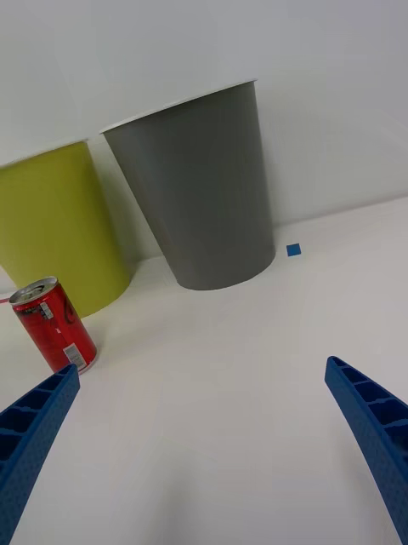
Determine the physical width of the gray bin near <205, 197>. 0.168 meters
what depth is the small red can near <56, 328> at 0.342 meters
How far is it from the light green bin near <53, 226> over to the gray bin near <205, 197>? 0.205 meters
